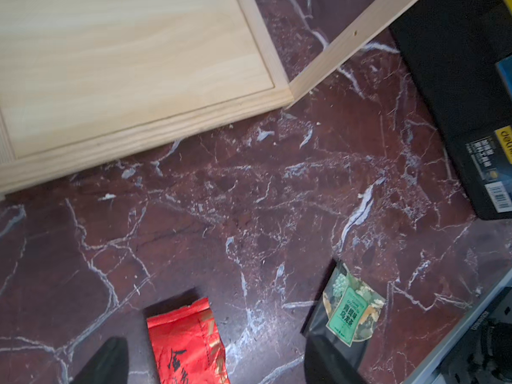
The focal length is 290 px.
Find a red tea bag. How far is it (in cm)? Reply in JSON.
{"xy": [186, 343], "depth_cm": 23.6}
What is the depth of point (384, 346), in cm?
32.9
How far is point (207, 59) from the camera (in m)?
0.300
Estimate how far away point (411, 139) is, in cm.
42.9
